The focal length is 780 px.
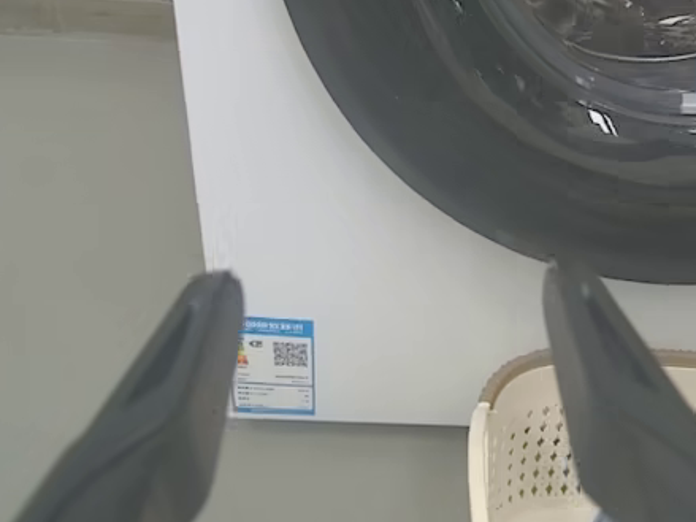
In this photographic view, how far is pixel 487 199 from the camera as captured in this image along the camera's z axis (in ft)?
1.482

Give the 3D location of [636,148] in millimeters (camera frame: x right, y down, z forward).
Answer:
(168, -64, 440)

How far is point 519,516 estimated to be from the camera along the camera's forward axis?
60.3 cm

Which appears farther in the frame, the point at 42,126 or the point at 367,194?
the point at 42,126

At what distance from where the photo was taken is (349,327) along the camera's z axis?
57.1 centimetres

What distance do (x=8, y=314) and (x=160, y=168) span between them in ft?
0.820

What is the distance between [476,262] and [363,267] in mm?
75

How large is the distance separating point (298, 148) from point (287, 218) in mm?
55

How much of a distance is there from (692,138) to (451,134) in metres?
0.145

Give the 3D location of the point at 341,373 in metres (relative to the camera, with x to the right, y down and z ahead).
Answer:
(-0.004, 0.084, 0.605)

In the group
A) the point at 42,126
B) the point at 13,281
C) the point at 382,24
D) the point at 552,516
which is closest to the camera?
the point at 382,24

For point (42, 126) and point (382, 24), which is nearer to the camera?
point (382, 24)

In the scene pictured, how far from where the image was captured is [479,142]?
0.434m

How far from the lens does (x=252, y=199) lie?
496 mm

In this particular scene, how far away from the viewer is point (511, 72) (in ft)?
1.408

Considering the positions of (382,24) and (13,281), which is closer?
(382,24)

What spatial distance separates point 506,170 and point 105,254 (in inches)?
19.96

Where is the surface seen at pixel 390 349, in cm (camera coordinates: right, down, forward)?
(3.2, 6.5, 58.5)

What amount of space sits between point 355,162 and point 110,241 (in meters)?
0.444

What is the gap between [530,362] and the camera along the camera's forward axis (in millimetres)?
538

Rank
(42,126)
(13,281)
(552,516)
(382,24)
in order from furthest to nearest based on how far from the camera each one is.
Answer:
(42,126) → (13,281) → (552,516) → (382,24)

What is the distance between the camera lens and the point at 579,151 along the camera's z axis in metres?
0.438

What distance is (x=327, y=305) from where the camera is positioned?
21.87 inches
